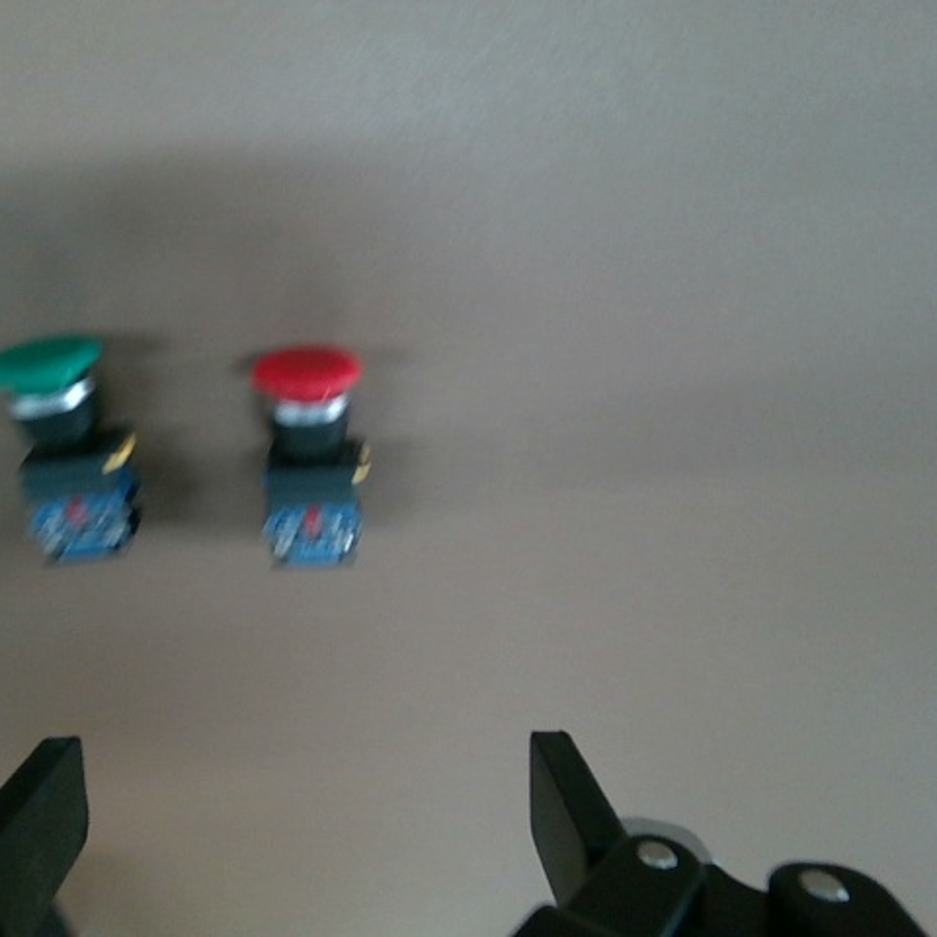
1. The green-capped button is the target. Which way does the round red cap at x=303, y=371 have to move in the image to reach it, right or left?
left
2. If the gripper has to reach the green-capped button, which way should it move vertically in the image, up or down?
up
